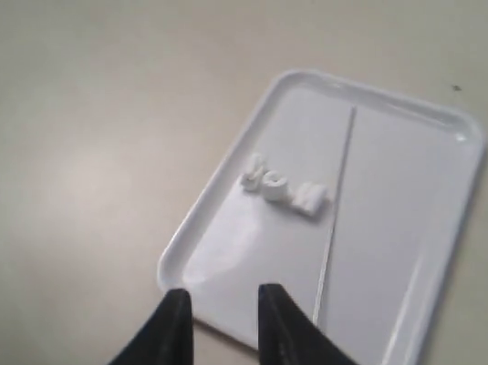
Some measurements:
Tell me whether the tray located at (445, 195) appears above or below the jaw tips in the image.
In the image, the tray located at (445, 195) is above the jaw tips.
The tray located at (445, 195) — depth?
From where the picture was taken, the tray located at (445, 195) is about 366 mm away.
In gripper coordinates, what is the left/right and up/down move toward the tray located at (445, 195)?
The sideways and vertical offset from the gripper's axis to the tray located at (445, 195) is 183 mm to the right and 50 mm down.
